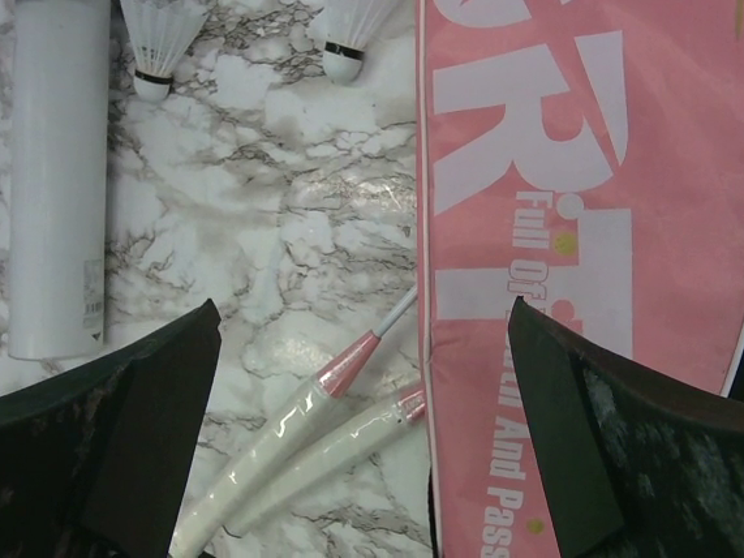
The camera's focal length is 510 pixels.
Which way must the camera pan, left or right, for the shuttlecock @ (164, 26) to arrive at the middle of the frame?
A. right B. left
B
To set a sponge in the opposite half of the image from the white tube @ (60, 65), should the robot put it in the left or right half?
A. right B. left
A
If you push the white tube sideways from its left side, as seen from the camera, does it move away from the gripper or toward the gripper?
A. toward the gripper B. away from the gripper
A
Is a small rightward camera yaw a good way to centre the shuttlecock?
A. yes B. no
B
